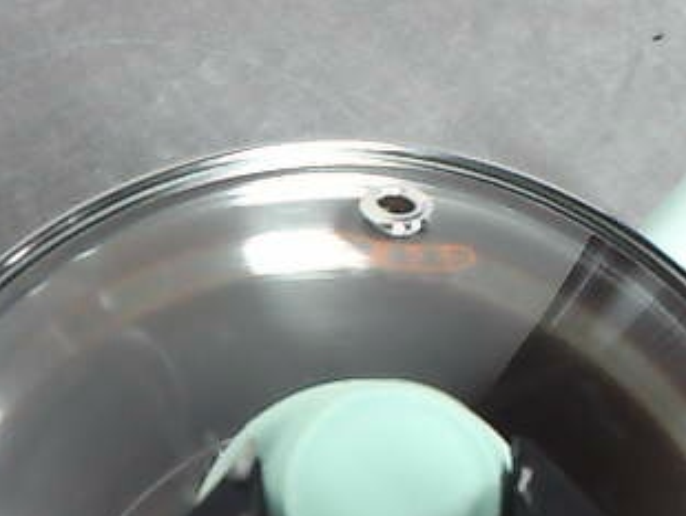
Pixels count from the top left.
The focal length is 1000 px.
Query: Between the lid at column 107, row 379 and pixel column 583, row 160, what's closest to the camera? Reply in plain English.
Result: It's the lid at column 107, row 379.
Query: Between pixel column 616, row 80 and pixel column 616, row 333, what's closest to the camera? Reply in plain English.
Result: It's pixel column 616, row 333.
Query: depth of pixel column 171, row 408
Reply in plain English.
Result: It's 0.180 meters away.
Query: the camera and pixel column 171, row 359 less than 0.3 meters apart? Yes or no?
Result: Yes.
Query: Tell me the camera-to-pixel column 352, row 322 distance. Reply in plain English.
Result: Somewhere near 0.187 meters.
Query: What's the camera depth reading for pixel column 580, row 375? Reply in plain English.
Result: Approximately 0.184 meters.
